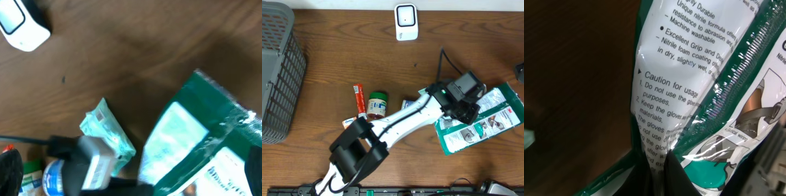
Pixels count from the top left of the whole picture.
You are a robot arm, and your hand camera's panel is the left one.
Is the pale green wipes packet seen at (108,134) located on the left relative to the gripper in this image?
yes
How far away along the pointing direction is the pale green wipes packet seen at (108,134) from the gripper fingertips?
0.275 m
